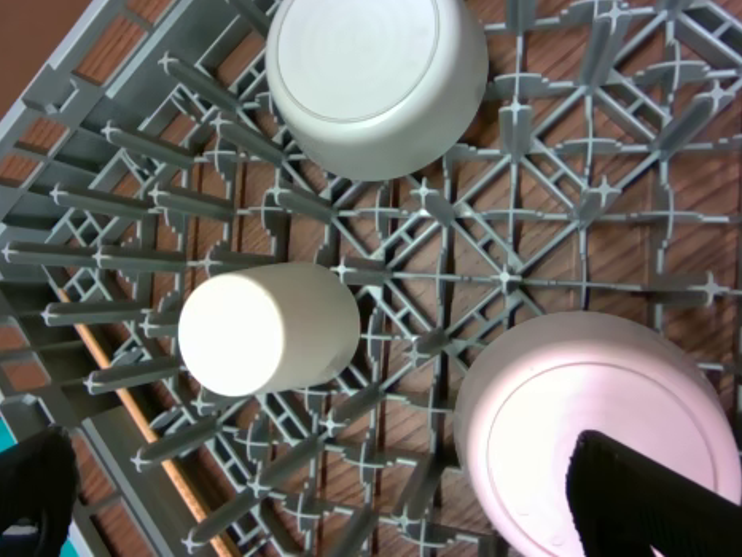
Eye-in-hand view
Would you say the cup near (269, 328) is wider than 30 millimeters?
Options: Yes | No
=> Yes
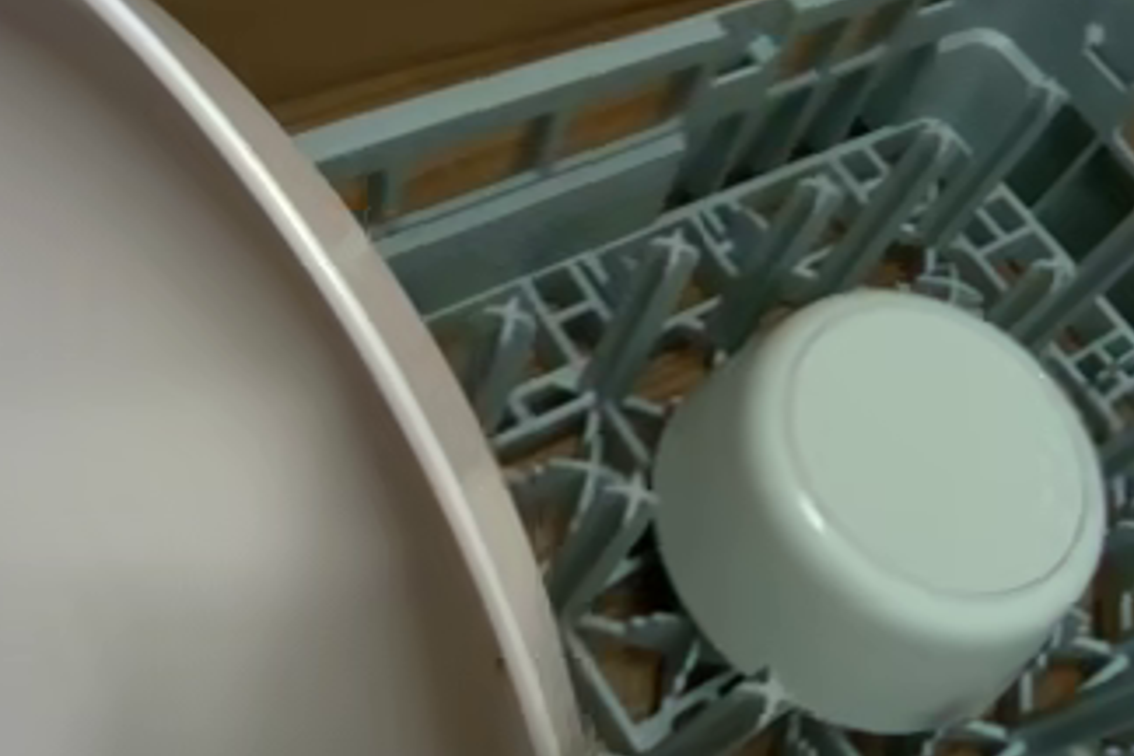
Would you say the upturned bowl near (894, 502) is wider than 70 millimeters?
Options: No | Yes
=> Yes
